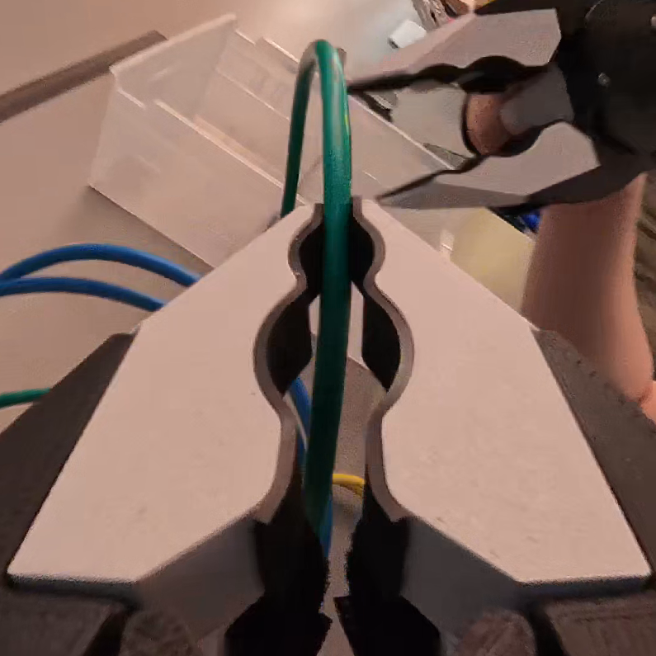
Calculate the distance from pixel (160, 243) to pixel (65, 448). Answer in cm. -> Roughly 44.0 cm.
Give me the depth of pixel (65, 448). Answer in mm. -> 81 mm.
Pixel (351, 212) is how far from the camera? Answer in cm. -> It's about 12.5 cm away.
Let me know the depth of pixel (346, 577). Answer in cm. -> Roughly 39.7 cm.
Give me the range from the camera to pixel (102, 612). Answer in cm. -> It's 6.5 cm away.
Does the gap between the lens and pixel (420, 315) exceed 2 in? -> Yes.
